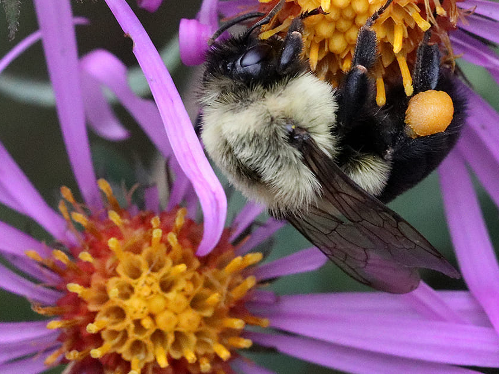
| longest side of the bumblebee near [332, 146] | 13mm |
